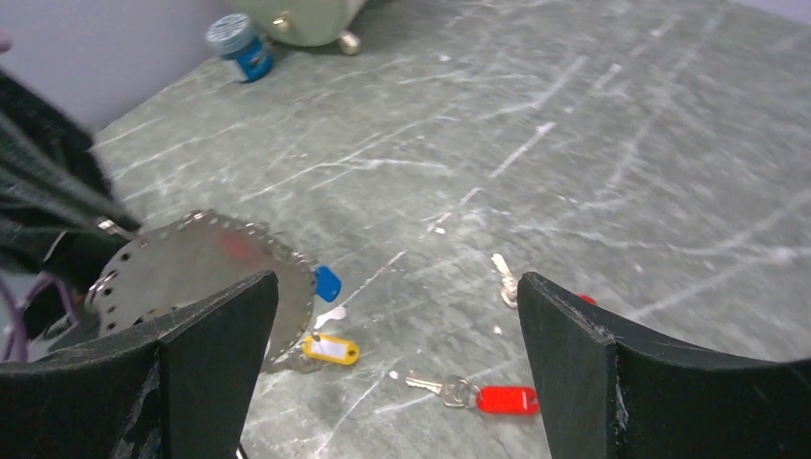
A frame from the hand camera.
Which direction, right or left, is a sideways-moving arm going if it passes over the red-headed key seen at x=499, y=399 before the yellow tag seen at x=333, y=349?
[A] left
[B] right
Answer: [A] left
Suppose the red-headed key seen at x=499, y=399 stays put and the yellow tag seen at x=333, y=349 gets nudged away from it. Seen from the camera, does the yellow tag seen at x=333, y=349 slide left or right?
[A] right
[B] left
Answer: [B] left
